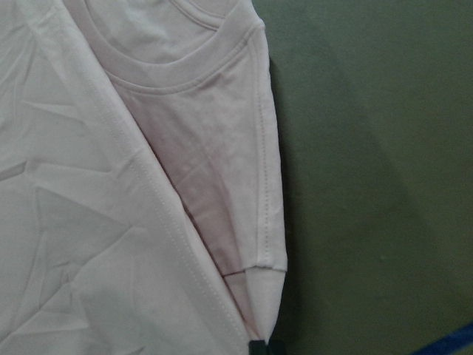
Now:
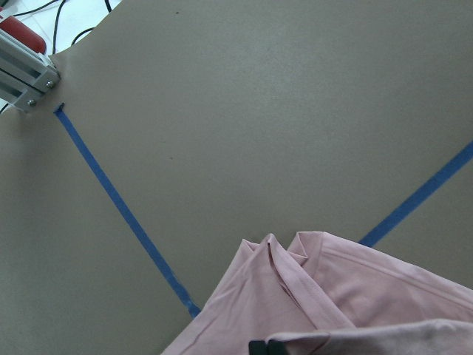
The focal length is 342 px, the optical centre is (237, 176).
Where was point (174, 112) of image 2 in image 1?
out of view
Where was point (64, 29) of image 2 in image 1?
out of view
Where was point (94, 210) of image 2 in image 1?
out of view
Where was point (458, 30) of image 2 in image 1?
out of view
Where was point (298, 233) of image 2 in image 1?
out of view
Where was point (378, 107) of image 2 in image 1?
out of view
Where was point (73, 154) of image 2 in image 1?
out of view
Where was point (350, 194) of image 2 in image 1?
out of view
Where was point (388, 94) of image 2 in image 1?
out of view
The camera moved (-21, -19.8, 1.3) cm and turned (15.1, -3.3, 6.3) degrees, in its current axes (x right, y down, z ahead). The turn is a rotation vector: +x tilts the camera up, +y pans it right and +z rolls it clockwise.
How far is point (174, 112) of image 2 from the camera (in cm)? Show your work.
Same point in image 1: out of view, so can't triangulate
Estimated depth ≈ 37.0 cm
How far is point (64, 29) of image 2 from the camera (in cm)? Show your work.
Same point in image 1: out of view, so can't triangulate
Estimated depth ≈ 59.5 cm
